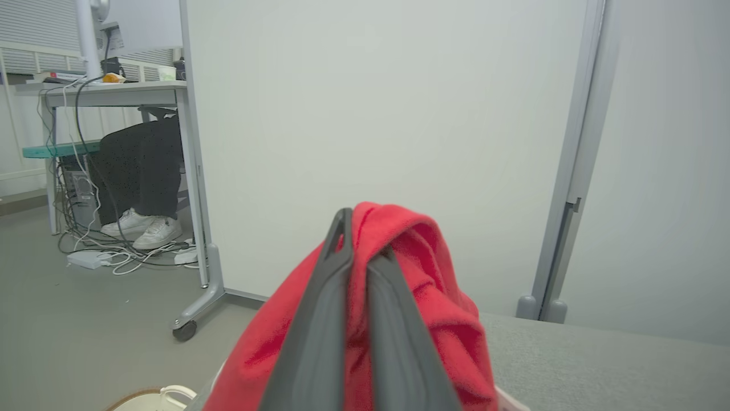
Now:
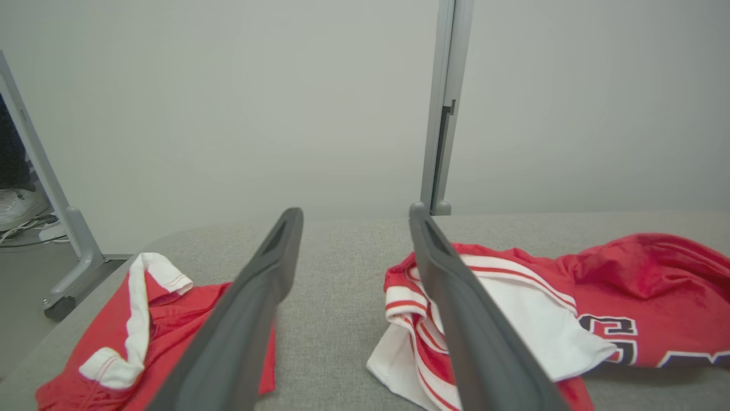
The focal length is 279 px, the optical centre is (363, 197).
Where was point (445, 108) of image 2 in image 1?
[568, 204]
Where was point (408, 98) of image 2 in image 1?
[528, 192]
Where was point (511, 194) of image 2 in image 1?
[642, 305]
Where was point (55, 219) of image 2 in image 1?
[187, 246]
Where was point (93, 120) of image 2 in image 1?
[249, 181]
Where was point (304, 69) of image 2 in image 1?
[429, 159]
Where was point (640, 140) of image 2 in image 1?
out of view
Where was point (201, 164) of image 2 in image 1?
[324, 226]
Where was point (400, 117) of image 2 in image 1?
[518, 209]
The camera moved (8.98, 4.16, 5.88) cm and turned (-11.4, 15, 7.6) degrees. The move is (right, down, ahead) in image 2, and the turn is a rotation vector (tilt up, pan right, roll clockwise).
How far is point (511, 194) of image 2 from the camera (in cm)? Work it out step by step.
Same point in image 1: (642, 305)
Lens distortion: too large to triangulate
Estimated depth ≈ 74.7 cm
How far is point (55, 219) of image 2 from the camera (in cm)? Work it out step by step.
Same point in image 1: (187, 246)
Lens distortion: too large to triangulate
Estimated depth ≈ 111.7 cm
